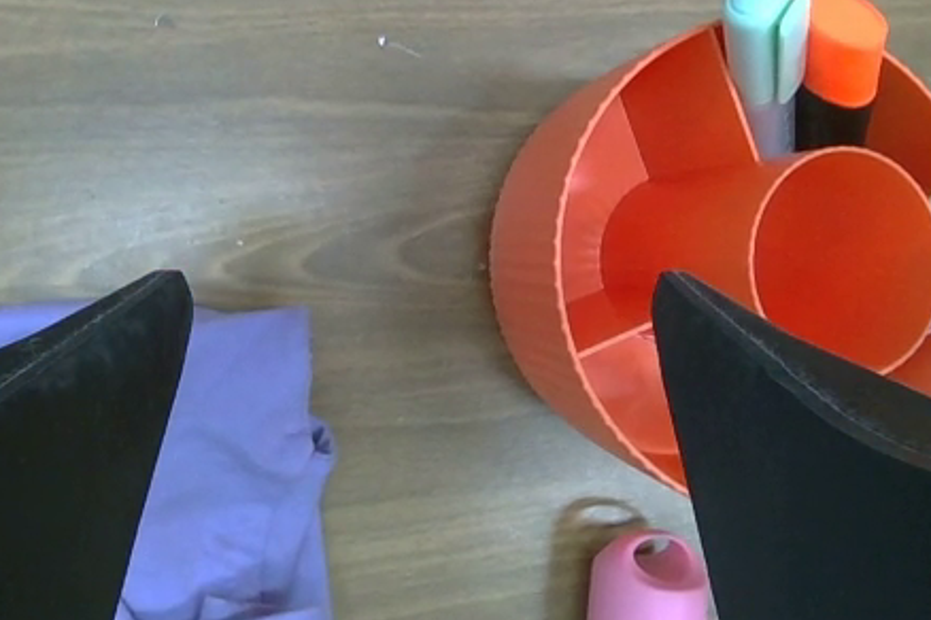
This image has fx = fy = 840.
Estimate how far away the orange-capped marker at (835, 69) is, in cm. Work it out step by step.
Real size ~ 1.9 cm
Endpoints: (807, 66), (878, 75)
Size in pixels = sqrt((878 - 807)**2 + (75 - 66)**2) = 72 px
Distance = focal length * real size / size in pixels = 840 * 1.9 / 72 = 22.2 cm
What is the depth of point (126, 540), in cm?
12.3
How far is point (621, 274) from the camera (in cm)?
28.6
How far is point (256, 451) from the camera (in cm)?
26.1
